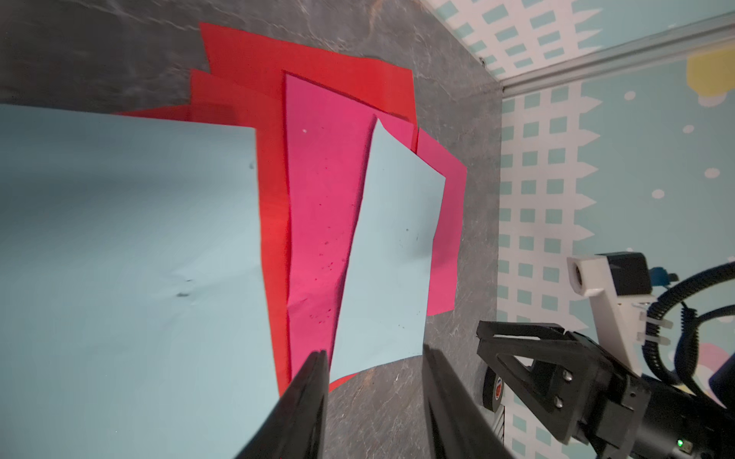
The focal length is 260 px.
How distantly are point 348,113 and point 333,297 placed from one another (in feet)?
0.467

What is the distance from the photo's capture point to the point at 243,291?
0.157 metres

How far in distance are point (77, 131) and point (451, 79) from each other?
374 mm

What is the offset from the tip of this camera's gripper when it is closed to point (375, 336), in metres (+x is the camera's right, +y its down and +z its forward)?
(0.004, 0.054, 0.157)

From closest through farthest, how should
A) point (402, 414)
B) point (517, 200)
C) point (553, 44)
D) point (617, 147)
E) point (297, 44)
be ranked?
1. point (297, 44)
2. point (402, 414)
3. point (553, 44)
4. point (617, 147)
5. point (517, 200)

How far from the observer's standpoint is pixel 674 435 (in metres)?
0.182

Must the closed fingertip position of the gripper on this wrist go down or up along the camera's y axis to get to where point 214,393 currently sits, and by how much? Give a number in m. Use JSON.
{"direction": "down", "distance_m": 0.042}

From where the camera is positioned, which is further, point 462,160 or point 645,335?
point 462,160

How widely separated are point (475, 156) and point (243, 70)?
38.0cm

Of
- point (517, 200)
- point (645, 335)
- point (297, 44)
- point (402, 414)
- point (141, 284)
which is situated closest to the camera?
point (141, 284)

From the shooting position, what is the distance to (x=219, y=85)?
0.143 meters

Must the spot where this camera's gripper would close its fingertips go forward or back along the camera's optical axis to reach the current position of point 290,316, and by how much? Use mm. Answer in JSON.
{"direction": "forward", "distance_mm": 87}

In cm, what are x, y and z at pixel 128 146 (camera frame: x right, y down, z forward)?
(-11.0, -3.3, 11.6)

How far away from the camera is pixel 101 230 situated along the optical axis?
4.35 inches

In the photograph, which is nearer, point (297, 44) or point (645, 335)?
point (297, 44)

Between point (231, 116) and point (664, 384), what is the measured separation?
1.172 feet

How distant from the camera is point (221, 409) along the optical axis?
0.151 m

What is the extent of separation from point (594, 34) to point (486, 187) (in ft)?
0.927

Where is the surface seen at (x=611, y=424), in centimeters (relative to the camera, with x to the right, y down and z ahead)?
(17.0, 13.4, 18.1)

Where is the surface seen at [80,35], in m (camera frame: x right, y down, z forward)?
(-0.120, -0.072, 0.105)

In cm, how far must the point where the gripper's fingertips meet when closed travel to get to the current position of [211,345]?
10.4

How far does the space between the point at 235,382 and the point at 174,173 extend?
0.118m

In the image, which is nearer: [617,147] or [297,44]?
[297,44]

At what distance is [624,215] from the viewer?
484 millimetres

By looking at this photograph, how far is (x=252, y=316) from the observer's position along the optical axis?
0.162 meters

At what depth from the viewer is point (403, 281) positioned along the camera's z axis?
28.4cm

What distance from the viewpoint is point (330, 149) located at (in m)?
0.201
